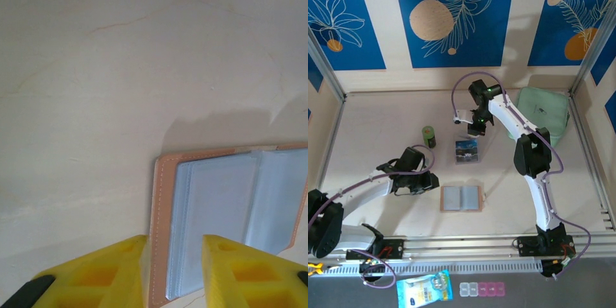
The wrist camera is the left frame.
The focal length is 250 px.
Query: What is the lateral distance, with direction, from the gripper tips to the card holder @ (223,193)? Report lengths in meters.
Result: Measured left/right from the fingertips, the card holder @ (223,193) sits 0.031 meters right.
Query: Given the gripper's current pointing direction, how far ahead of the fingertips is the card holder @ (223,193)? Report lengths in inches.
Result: The approach-axis offset between the TCP and the card holder @ (223,193) is 2.6 inches.
